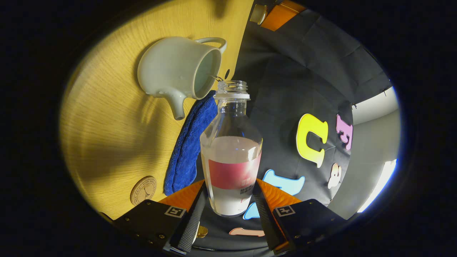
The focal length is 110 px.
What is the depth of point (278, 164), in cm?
51.3
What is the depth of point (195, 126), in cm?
20.7
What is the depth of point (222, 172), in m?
0.086
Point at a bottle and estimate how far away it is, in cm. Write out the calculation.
Position in the image: (230, 137)
Edge pixels: (201, 148), (261, 148)
Span in the image = 261 − 201 = 60 px
Physical span ≈ 5.0 cm
Distance = focal length × physical span / span in the image = 110 × 5.0 / 60 = 9.2 cm
